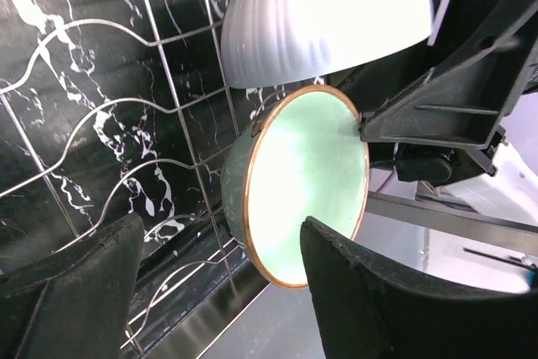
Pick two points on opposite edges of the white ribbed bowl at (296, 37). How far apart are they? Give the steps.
Real size ≈ 10.0 cm
Opposite edges: (221, 41), (419, 41)
Size in the image = 419 - 221 = 198 px
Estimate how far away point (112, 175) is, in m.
0.221
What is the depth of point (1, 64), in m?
0.168
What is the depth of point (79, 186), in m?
0.207
